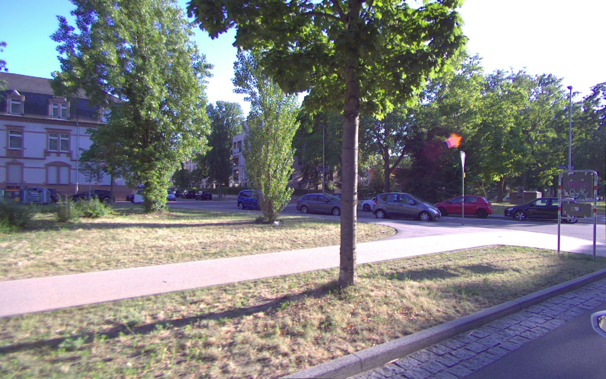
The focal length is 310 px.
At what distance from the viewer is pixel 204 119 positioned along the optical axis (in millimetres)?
15893

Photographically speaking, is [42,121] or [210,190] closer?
[42,121]

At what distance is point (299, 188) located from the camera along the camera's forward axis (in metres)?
53.5

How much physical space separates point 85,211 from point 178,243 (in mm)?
6692

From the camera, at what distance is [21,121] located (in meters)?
35.7

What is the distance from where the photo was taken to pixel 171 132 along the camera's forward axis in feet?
51.3

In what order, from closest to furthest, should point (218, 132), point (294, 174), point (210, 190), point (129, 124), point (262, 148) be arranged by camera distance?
point (262, 148) → point (129, 124) → point (218, 132) → point (294, 174) → point (210, 190)

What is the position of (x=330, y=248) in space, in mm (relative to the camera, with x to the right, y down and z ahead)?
(631, 1358, 7804)

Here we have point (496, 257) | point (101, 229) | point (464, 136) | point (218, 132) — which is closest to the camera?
point (496, 257)

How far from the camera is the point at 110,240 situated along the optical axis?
775 centimetres

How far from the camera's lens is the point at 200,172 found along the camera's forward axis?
235 ft

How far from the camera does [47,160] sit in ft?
121

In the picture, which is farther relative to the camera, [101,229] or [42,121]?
[42,121]

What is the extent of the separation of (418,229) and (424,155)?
19.7m

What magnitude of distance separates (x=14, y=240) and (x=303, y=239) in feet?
23.2

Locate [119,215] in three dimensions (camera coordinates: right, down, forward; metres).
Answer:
(-8.11, 0.99, 13.53)

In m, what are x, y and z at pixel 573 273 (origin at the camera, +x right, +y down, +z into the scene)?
(5.29, 1.55, 6.13)

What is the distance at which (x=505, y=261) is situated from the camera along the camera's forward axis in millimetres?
7217

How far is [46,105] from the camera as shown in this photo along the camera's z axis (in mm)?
36811

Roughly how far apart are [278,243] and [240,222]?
3384 mm

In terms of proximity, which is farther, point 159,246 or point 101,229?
point 101,229

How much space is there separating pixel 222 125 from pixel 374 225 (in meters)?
43.1

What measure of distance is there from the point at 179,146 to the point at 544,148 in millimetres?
37616
